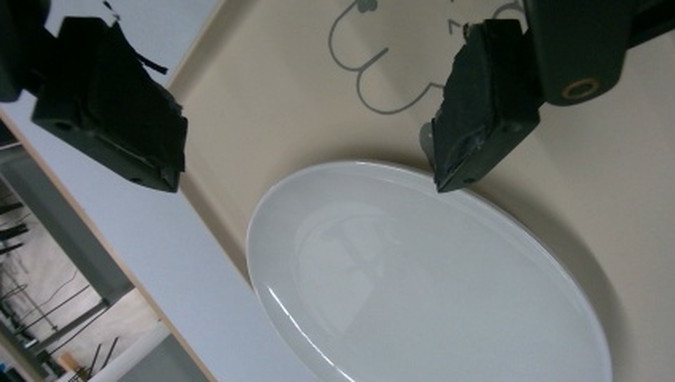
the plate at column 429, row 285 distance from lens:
188mm.
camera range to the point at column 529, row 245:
144mm.
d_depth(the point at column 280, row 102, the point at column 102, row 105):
114mm.
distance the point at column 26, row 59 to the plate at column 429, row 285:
181mm.
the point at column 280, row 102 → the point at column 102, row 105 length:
119mm.
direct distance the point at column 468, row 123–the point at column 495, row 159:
11mm.
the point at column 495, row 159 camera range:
75mm.
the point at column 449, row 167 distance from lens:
83mm.
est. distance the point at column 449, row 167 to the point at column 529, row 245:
85mm.
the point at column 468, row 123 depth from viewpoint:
72mm.
